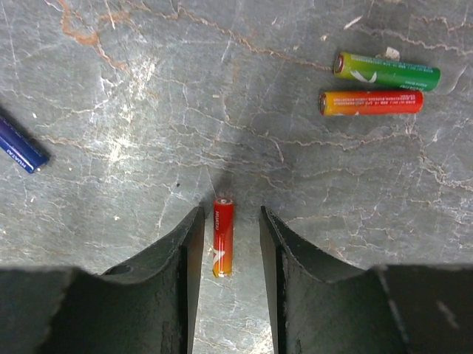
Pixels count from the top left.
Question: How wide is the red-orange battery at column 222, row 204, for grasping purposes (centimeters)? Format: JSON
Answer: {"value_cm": 1.0}

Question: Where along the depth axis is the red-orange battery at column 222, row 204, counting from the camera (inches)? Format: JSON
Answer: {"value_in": 5.8}

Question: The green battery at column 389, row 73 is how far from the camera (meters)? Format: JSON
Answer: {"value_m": 0.121}

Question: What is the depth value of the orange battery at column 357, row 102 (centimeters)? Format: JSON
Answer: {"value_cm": 12.5}

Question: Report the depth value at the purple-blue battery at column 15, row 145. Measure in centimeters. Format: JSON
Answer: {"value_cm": 13.2}

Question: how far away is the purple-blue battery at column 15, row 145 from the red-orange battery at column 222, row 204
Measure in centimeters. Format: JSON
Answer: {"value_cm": 10.1}

